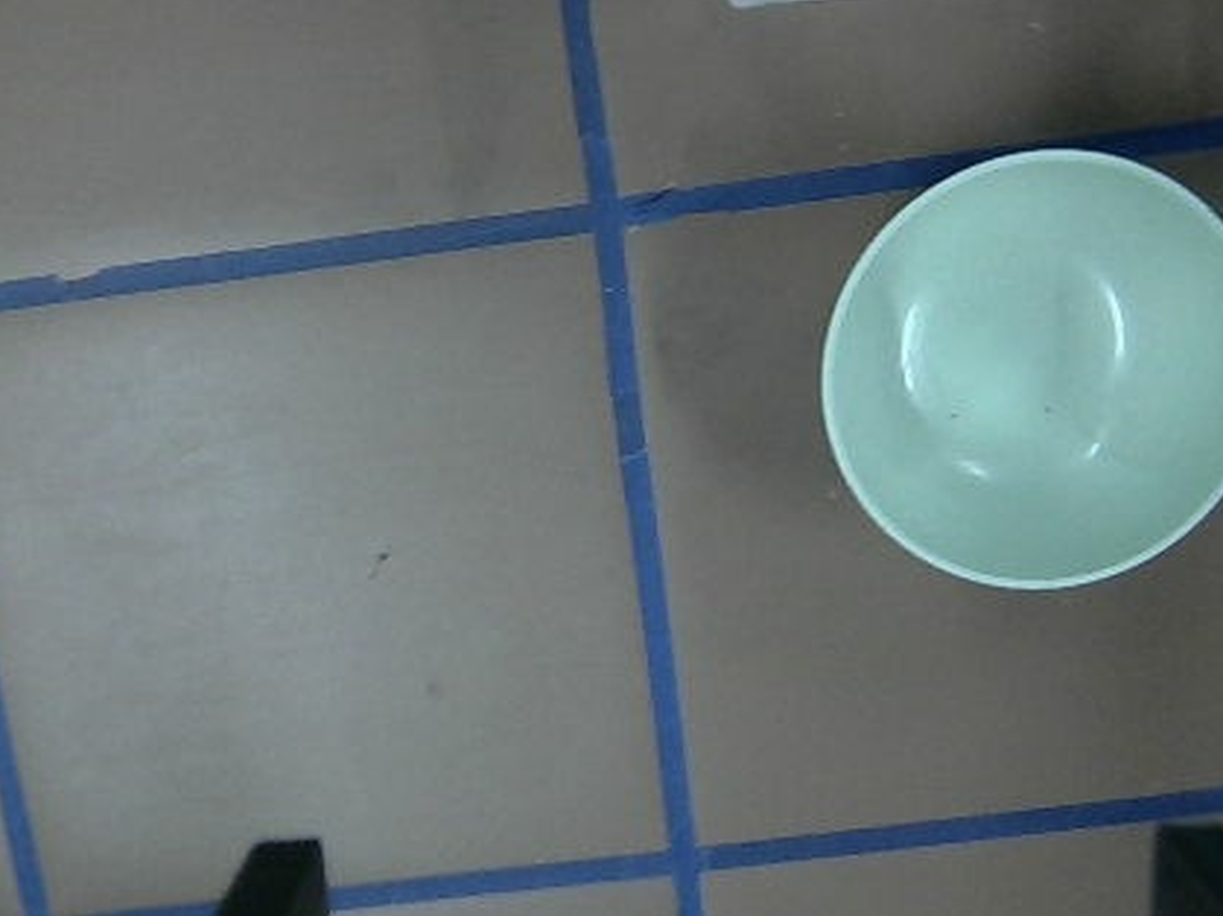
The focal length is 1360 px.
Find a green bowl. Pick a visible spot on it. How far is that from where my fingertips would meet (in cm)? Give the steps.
Where the fingertips would meet: at (730, 861), depth: about 16.0 cm
Green bowl: at (1049, 345), depth: about 46.0 cm
Forward = object depth - fingertip depth = 46.0 - 16.0 = 30.0 cm
Right of the fingertips: about 13.0 cm
Down from the fingertips: about -6.7 cm
Total distance = sqrt(forward^2 + right^2 + down^2) = sqrt(30.0^2 + 13.0^2 + (-6.7)^2) = 33.4 cm
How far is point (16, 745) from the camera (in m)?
0.50
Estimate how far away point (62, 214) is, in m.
0.47
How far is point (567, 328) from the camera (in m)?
0.47
